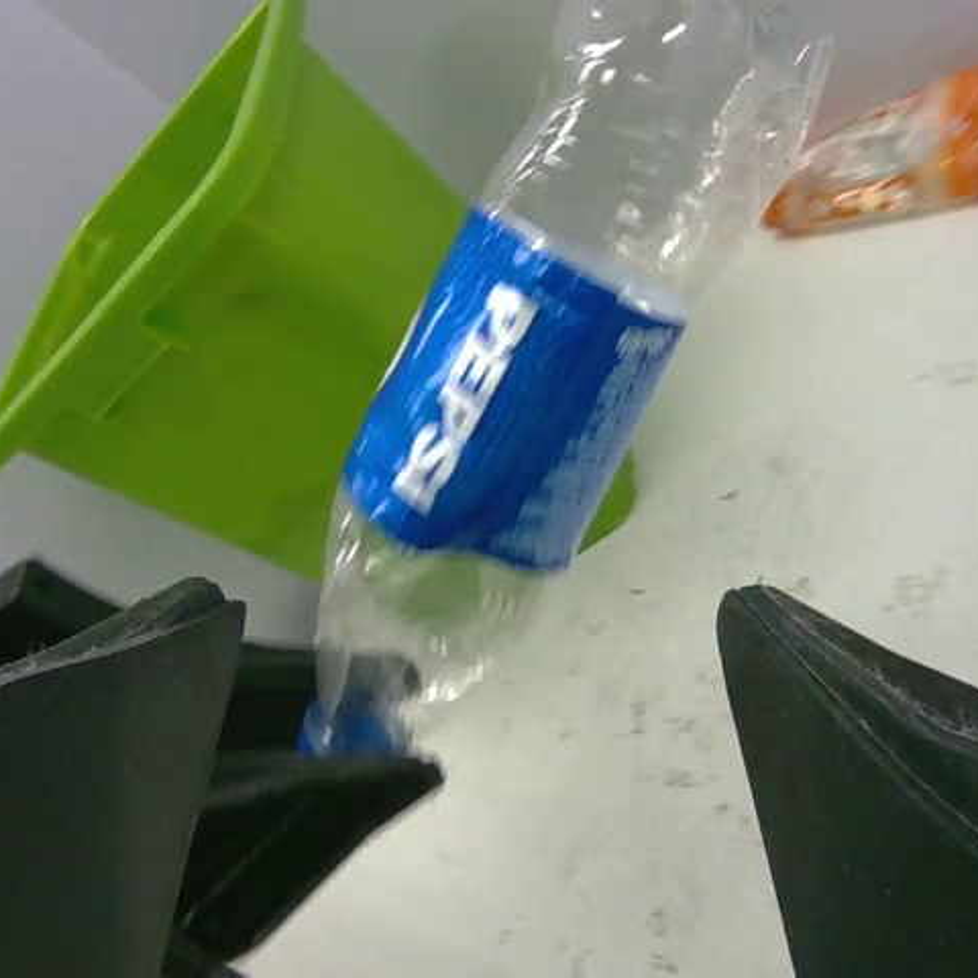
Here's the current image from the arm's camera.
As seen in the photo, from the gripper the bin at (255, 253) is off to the left.
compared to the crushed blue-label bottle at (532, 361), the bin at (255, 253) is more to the left in this shot.
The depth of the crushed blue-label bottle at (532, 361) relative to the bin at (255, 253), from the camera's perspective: closer.
